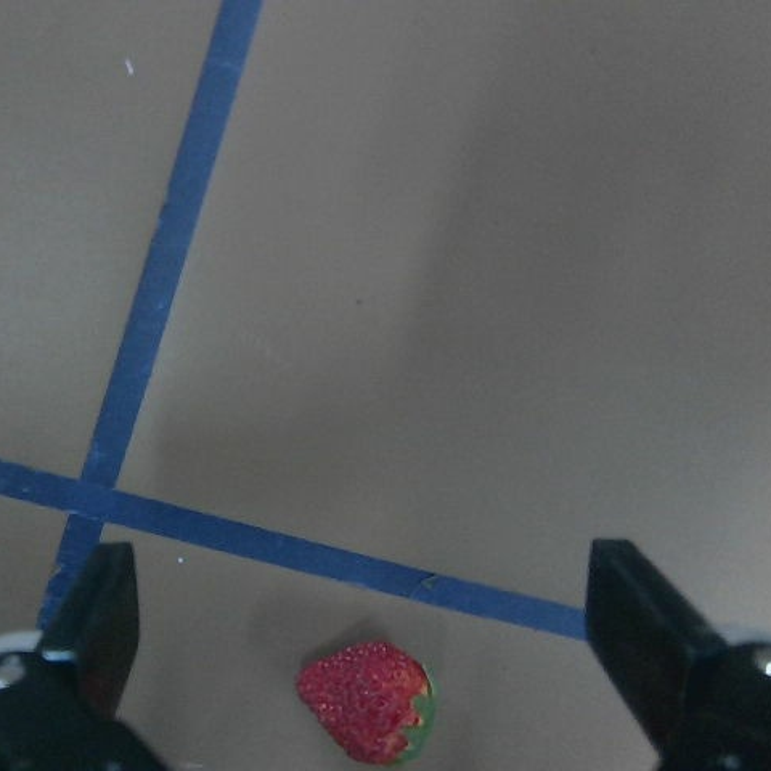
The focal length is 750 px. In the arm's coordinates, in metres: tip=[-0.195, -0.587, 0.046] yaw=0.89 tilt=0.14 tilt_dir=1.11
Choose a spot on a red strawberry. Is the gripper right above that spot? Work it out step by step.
Red strawberry: at (368, 691)
Going straight down, the gripper lands at: (323, 486)
Error right in the picture ≈ 0.009 m
Error up in the picture ≈ -0.052 m
Picture right, in the arm's axes = (cos(yaw), sin(yaw)) = (cos(0.89), sin(0.89)) = (0.629, 0.777)
Picture up, in the arm's axes = (-sin(yaw), cos(yaw)) = (-0.777, 0.629)
Move = error right × picture right + error up × picture up = 0.009 × (0.629, 0.777) + (-0.052) × (-0.777, 0.629) = (0.046, -0.026) m
Goal = tip + move = (-0.195, -0.587) + (0.046, -0.026) = (-0.149, -0.613) m
Distance to move = √(0.046² + (-0.026)²) = 0.053 m
Lined up (within 0.02 m)? 0.053 ≥ 0.02, so no
